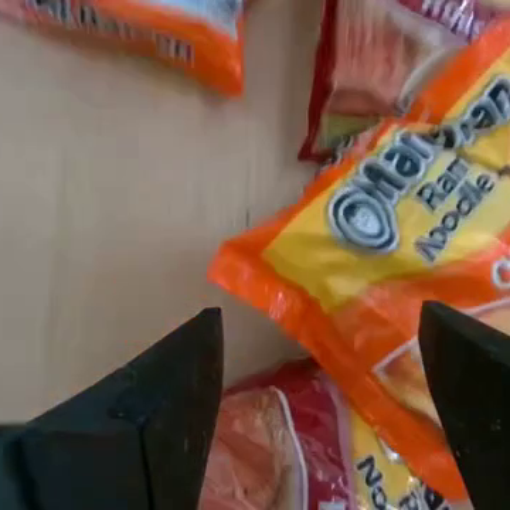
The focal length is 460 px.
[request] If the box drawn around the orange-yellow chicken-flavour noodle packet located at x=459, y=213 is expanded until it covers the orange noodle packet located at x=184, y=33 too, which vertical edge of the box stays where it was, the right or left one? Answer in JSON.
[reply] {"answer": "right"}
[request] Excluding the object nearer the left edge of the view, which one remains, the orange-yellow chicken-flavour noodle packet located at x=459, y=213 or the orange noodle packet located at x=184, y=33? Answer in JSON.
[reply] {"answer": "the orange-yellow chicken-flavour noodle packet"}
[request] After mirroring the image top-to-bottom, which would appear higher, the orange-yellow chicken-flavour noodle packet located at x=459, y=213 or the orange noodle packet located at x=184, y=33? Answer in JSON.
[reply] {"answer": "the orange-yellow chicken-flavour noodle packet"}
[request] If the photo were flipped upside down, which of the orange noodle packet located at x=184, y=33 or the orange-yellow chicken-flavour noodle packet located at x=459, y=213 would end up nearer the top edge? Answer in JSON.
[reply] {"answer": "the orange-yellow chicken-flavour noodle packet"}
